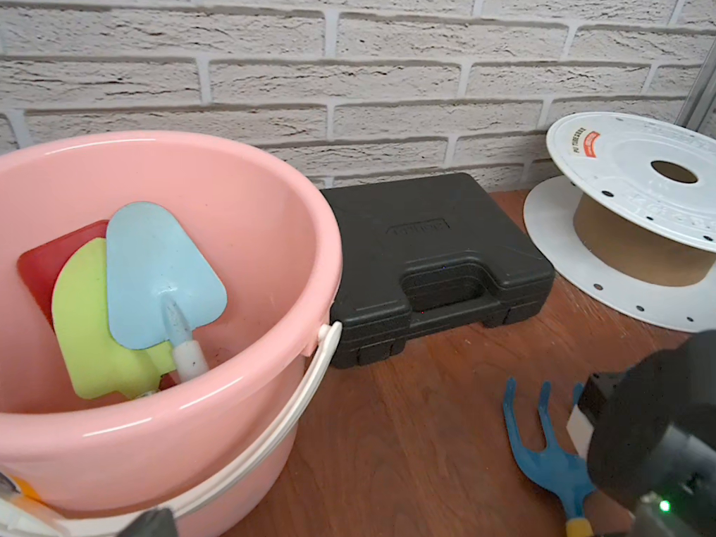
Question: The pale blue trowel would end up on which side, right or left, if the picture were turned through 360°?
Answer: left

Question: From the camera's view, which way would the pale blue trowel have to be slid to move it toward the gripper, left or right?
Answer: right

